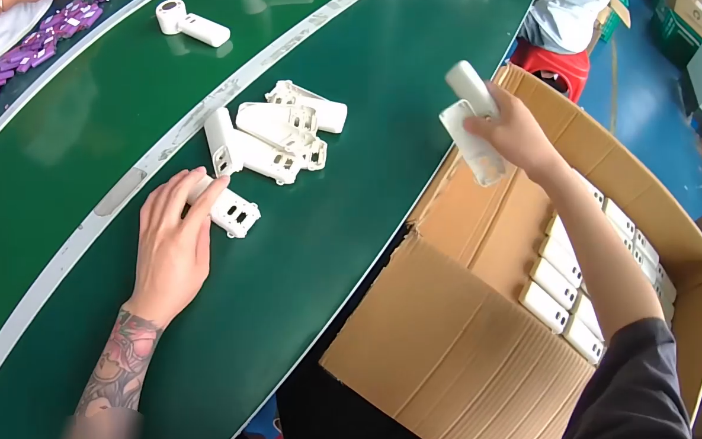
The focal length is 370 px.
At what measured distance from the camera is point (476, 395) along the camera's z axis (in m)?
0.40

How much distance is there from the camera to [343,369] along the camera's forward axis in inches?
16.58

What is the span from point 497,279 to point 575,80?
1.06 meters

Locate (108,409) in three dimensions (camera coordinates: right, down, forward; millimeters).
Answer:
(-218, 179, 248)

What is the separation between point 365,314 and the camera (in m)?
0.42

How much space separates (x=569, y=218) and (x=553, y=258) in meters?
0.25

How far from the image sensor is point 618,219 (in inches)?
24.04

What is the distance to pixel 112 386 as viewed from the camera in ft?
0.86

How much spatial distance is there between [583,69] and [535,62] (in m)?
0.21

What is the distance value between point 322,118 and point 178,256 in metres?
0.25

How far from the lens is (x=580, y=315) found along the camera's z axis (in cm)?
52.0

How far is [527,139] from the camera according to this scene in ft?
1.20

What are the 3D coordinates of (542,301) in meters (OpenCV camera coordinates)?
(0.324, 0.127, 0.534)

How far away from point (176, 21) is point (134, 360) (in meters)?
0.58

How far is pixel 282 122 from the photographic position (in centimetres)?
45.5

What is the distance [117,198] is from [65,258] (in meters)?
0.11

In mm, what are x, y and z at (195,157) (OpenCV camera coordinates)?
(-202, -84, 444)

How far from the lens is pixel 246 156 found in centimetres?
42.2
